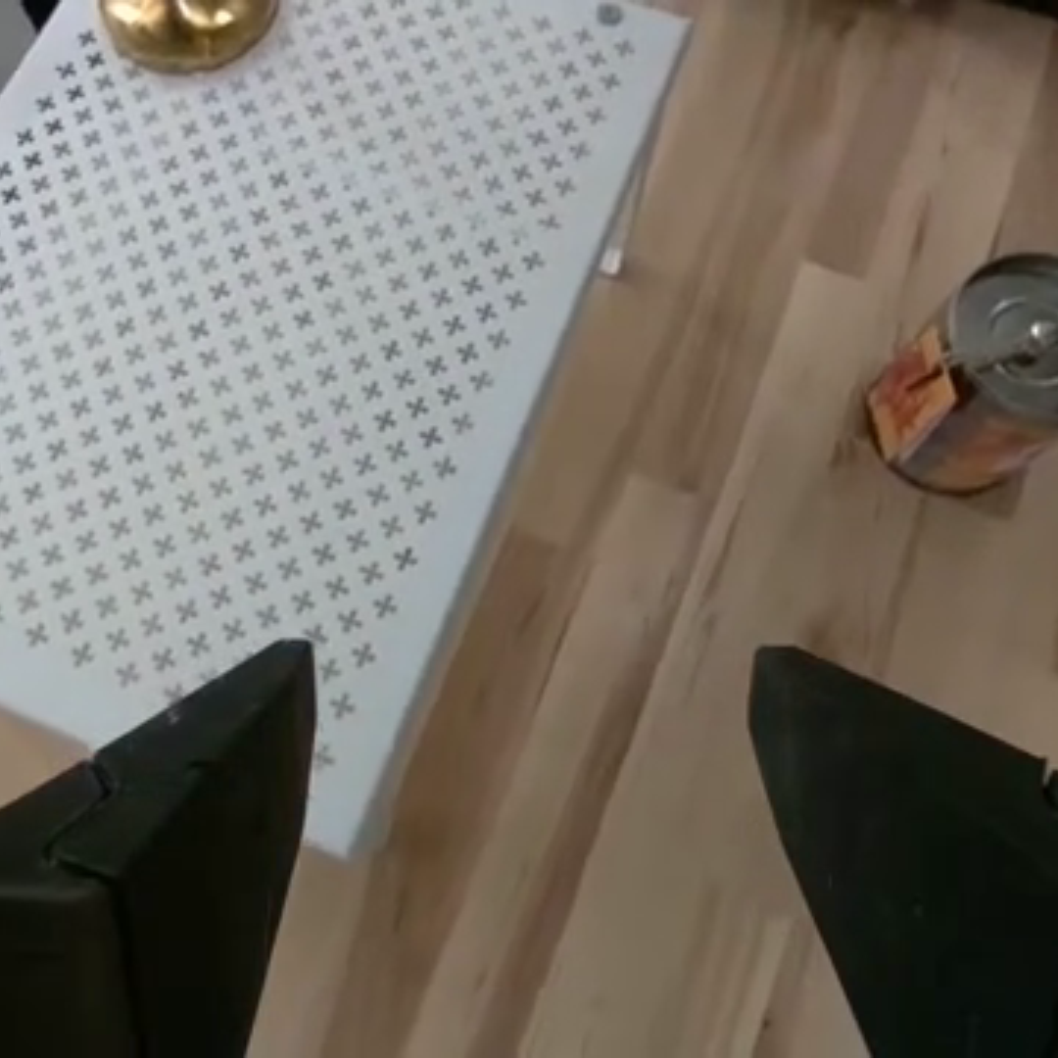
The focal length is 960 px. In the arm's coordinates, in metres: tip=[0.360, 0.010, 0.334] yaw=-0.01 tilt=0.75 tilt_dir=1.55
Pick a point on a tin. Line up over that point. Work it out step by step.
Tin: at (1012, 368)
Where the gripper would land: (466, 880)
Offset right in the image ~ 0.220 m
Offset up in the image ~ 0.188 m
Image right, in the arm's axes = (cos(yaw), sin(yaw)) = (cos(-0.01), sin(-0.01)) = (1.000, -0.010)
Image up, in the arm's axes = (-sin(yaw), cos(yaw)) = (0.010, 1.000)
Move = offset right * image right + offset up * image up = 0.220 * (1.000, -0.010) + 0.188 * (0.010, 1.000) = (0.222, 0.186) m
Target = tip + move = (0.360, 0.010) + (0.222, 0.186) = (0.582, 0.196) m
Length of the move = sqrt(0.222**2 + 0.186**2) = 0.290 m
Lined up before the move (within 0.02 m)? 0.290 >= 0.02, so no
